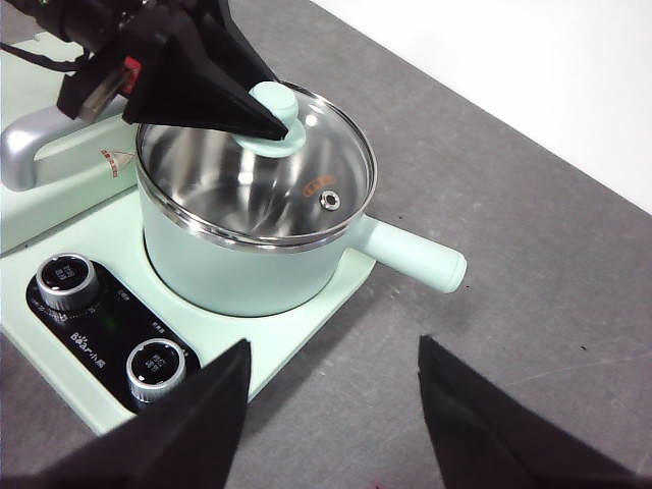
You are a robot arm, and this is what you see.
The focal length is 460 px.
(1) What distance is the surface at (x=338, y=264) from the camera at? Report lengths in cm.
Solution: 37.5
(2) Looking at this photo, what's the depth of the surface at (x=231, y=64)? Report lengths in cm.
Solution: 28.9
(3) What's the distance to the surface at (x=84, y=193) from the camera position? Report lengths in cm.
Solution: 33.3
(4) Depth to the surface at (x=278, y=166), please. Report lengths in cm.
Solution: 32.5
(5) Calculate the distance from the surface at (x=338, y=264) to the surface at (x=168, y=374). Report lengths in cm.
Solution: 15.6
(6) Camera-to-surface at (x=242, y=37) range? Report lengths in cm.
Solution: 29.1
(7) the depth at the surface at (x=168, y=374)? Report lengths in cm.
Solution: 27.4
